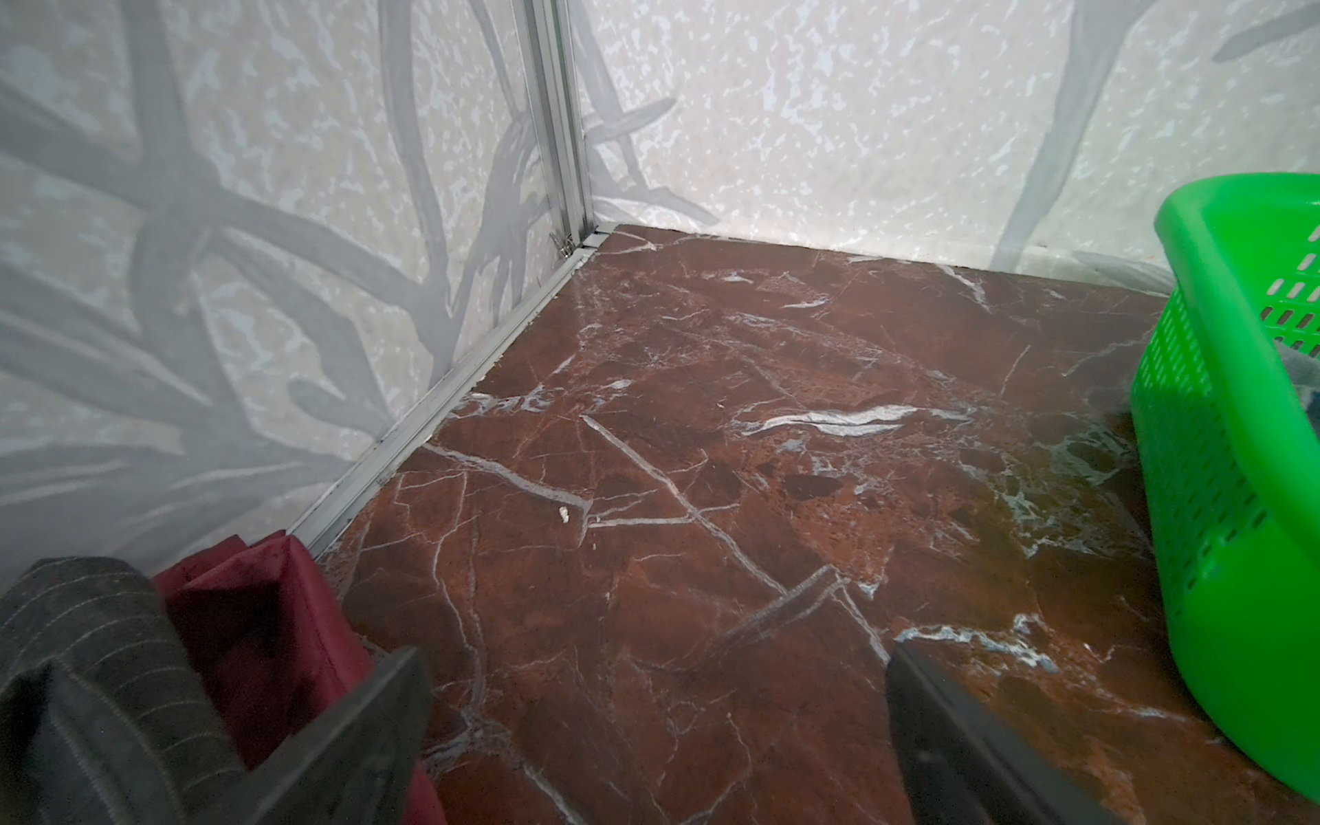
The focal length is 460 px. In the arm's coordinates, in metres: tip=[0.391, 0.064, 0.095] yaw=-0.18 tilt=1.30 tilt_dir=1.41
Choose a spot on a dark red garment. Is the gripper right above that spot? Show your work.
Dark red garment: at (277, 654)
Going straight down, the gripper lands at: (665, 785)
Error right in the picture ≈ -0.133 m
Error up in the picture ≈ 0.031 m
Picture right, in the arm's axes = (cos(yaw), sin(yaw)) = (cos(-0.18), sin(-0.18)) = (0.984, -0.179)
Picture up, in the arm's axes = (-sin(yaw), cos(yaw)) = (0.179, 0.984)
Move = error right × picture right + error up × picture up = -0.133 × (0.984, -0.179) + 0.031 × (0.179, 0.984) = (-0.125, 0.054) m
New position = tip + move = (0.391, 0.064) + (-0.125, 0.054) = (0.266, 0.118) m
Distance to move = √((-0.125)² + 0.054²) = 0.136 m
Lined up (within 0.02 m)? 0.136 ≥ 0.02, so no
